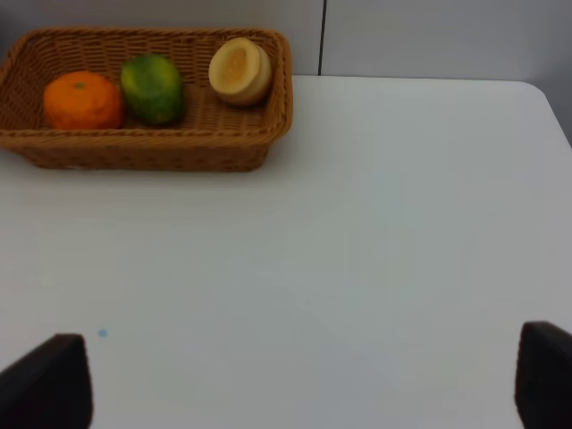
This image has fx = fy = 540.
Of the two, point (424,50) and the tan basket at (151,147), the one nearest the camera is the tan basket at (151,147).
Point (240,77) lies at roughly 56.2 centimetres from the camera.
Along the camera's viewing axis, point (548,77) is 64.2 centimetres out.
